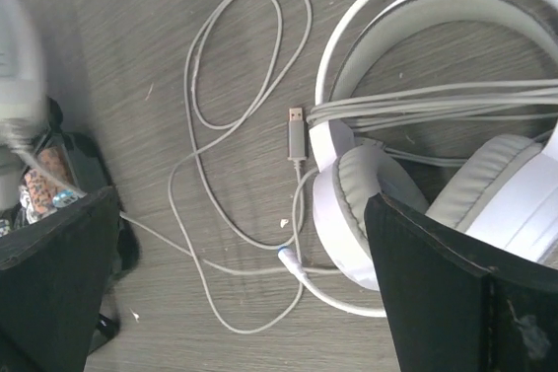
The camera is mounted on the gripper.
To slide the white headset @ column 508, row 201 toward the centre of the photo, which side of it should I push, left or right?
right

Does dragging the white headset leftward take it away from the middle of the image?
no

